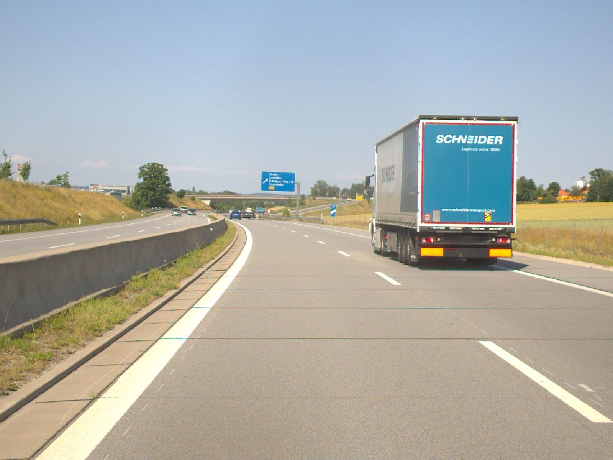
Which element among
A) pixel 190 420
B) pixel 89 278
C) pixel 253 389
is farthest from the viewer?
pixel 89 278

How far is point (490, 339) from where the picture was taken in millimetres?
15641

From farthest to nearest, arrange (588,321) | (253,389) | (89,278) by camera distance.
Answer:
1. (89,278)
2. (588,321)
3. (253,389)

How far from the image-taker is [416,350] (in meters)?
14.4

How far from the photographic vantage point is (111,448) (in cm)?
845

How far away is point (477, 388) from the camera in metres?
11.3

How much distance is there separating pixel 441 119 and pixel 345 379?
21.1m

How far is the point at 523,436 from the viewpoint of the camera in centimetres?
896

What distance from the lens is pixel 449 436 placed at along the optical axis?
29.0 ft

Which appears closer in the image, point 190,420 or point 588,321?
point 190,420

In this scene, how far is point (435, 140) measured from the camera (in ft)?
106

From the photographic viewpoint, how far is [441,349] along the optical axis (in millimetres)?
14501

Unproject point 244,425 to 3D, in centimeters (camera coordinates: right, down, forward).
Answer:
(-44, 138, 933)

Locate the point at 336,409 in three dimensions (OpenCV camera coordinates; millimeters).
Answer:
(234, 1365, 10066)

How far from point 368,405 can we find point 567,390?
6.56 feet

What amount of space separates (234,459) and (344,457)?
0.68 metres

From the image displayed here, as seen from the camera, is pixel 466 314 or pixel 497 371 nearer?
pixel 497 371

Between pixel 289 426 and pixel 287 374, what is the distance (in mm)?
2868

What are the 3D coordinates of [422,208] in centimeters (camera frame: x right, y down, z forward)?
(311, -58, 3531)

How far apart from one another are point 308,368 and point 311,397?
75.4 inches

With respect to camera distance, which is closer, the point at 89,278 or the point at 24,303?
the point at 24,303

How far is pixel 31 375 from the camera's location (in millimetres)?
11804

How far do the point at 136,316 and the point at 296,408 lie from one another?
818cm
